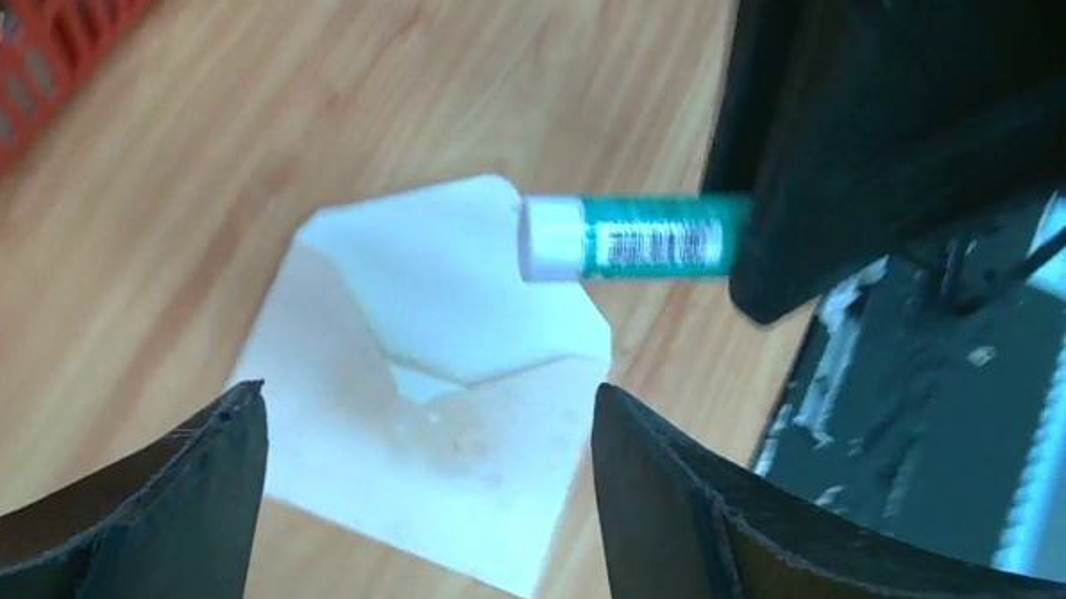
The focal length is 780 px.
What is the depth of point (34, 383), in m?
0.345
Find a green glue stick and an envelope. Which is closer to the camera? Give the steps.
Green glue stick: at (587, 236), depth ≈ 16.5 cm
Envelope: at (430, 362), depth ≈ 35.7 cm
Depths: 16.5 < 35.7
Closer: green glue stick
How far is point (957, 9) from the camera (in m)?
0.118
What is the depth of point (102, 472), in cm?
9.8
